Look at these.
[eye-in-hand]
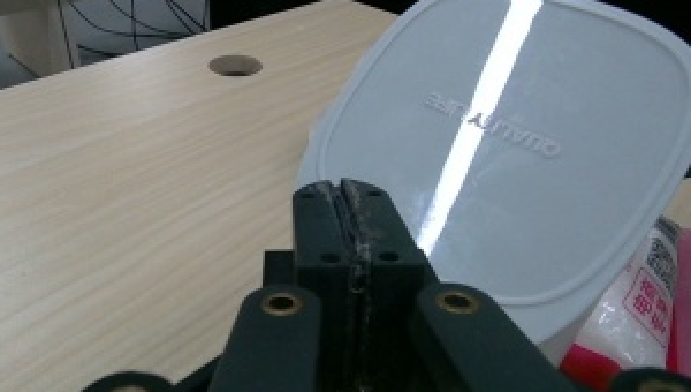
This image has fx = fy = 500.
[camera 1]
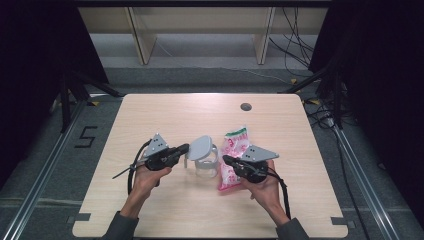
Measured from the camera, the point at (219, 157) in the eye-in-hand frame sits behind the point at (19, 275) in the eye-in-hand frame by 10.1 cm.
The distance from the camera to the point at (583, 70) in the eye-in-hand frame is 14.1 cm.
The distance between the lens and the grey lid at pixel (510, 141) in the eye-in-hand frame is 13.7 cm.
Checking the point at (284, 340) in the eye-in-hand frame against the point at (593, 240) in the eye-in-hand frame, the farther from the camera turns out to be the point at (593, 240) in the eye-in-hand frame.
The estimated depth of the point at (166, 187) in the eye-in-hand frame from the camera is 29.8 cm.
